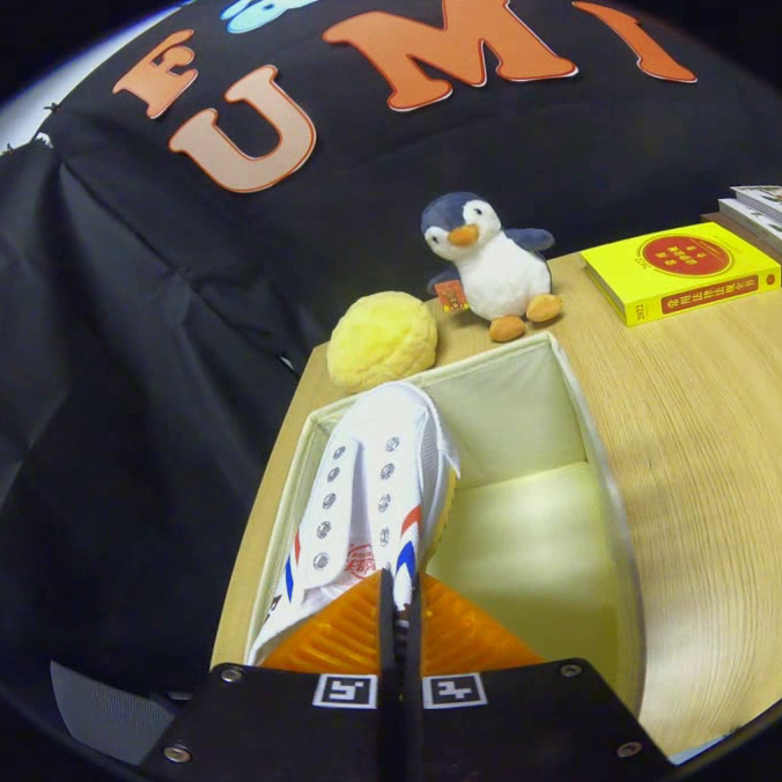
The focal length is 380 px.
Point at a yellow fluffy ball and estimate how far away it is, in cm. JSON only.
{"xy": [382, 339], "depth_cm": 46.9}
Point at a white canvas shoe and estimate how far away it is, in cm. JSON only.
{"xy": [364, 499], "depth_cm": 16.4}
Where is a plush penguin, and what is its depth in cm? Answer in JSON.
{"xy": [492, 267], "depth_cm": 44.0}
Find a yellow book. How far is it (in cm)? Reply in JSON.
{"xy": [679, 270], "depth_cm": 35.4}
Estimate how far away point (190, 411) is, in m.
0.911
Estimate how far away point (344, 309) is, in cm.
91.3
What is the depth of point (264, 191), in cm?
64.4
